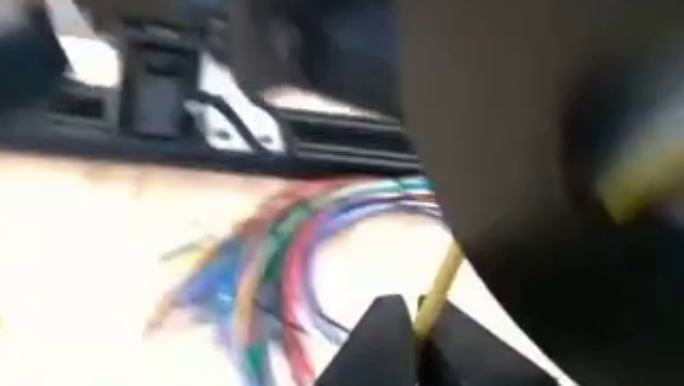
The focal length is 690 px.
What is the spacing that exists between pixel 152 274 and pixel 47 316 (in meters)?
0.060

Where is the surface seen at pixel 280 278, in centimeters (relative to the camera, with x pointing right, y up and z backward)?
(-3.4, -4.7, -38.1)

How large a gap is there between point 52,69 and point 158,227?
1.010 feet

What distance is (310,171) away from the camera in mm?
481

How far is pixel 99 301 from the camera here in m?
0.353

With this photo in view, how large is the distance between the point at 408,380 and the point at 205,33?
0.385m

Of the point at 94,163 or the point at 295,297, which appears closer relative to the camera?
the point at 295,297

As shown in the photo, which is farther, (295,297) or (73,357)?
(295,297)

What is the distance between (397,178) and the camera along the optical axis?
0.489 metres

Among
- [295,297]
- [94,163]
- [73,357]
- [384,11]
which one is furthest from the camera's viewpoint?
[94,163]

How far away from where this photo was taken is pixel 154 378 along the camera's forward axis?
1.054ft

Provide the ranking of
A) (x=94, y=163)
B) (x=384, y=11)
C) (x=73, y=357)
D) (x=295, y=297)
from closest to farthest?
(x=384, y=11) < (x=73, y=357) < (x=295, y=297) < (x=94, y=163)

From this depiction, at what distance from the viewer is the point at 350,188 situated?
0.456 meters

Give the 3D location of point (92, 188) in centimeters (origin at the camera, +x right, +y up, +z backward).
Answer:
(-15.5, 0.2, -42.9)

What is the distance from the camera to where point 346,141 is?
1.670 feet

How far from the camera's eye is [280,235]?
1.331 feet

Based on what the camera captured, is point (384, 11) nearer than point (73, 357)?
Yes

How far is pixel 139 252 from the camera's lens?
39.0cm

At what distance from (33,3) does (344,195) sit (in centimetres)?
35.5

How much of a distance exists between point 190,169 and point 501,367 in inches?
16.23

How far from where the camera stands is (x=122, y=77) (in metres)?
0.450

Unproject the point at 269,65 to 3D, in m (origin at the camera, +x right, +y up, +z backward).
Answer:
(-0.012, 0.021, -0.115)

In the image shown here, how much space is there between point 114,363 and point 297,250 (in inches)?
4.86
